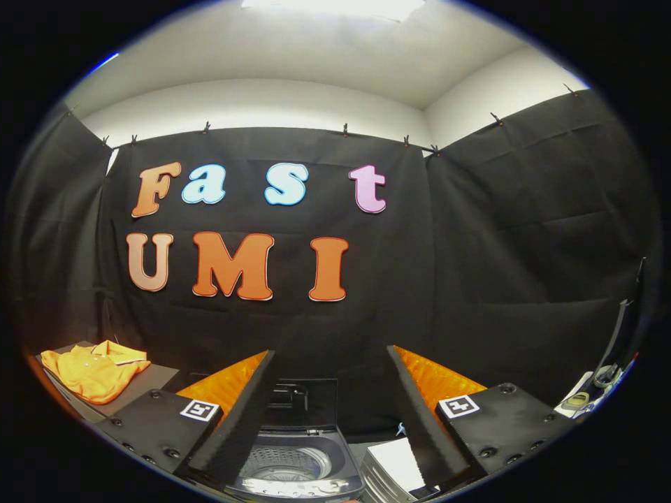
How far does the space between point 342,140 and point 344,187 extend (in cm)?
36.4

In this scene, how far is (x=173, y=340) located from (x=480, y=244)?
1588 mm

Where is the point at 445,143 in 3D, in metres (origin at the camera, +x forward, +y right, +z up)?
(1.489, 0.911, 1.027)

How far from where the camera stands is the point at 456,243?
100.5 cm

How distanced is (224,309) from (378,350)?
0.743 metres

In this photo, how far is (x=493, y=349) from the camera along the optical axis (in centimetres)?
70.5

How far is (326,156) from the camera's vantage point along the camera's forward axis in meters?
1.071

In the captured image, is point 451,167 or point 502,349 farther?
point 451,167

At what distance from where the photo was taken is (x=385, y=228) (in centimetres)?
107.0

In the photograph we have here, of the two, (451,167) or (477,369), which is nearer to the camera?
(477,369)

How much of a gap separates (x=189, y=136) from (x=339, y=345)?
1498 millimetres

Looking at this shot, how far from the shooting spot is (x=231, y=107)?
1095 millimetres

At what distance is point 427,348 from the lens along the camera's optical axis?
100.4 cm

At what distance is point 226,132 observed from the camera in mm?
959

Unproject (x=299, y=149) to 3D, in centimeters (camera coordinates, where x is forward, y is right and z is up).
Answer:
(104.3, -18.4, 60.3)

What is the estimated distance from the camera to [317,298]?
3.112 ft
